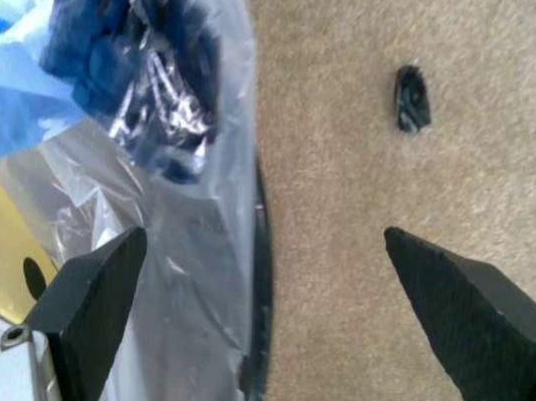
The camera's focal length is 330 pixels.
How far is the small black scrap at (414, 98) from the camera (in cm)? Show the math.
Actual size: about 3.2 cm
Endpoints: (395, 101), (428, 97)
Size in pixels = sqrt((428 - 395)^2 + (101 - 97)^2) = 33 px
Depth = focal length * actual size / size in pixels = 330 * 3.2 / 33 = 32.0 cm
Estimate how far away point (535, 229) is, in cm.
31.9
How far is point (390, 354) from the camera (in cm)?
34.6
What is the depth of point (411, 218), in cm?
34.3
